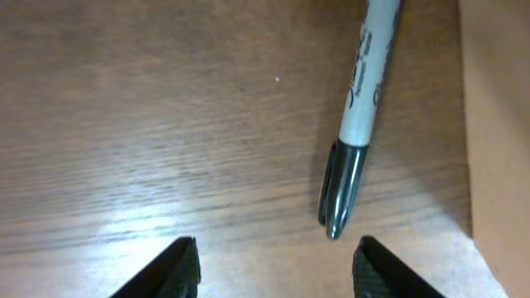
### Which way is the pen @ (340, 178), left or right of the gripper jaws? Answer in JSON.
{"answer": "right"}

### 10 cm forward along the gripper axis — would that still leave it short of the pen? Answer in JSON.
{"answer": false}

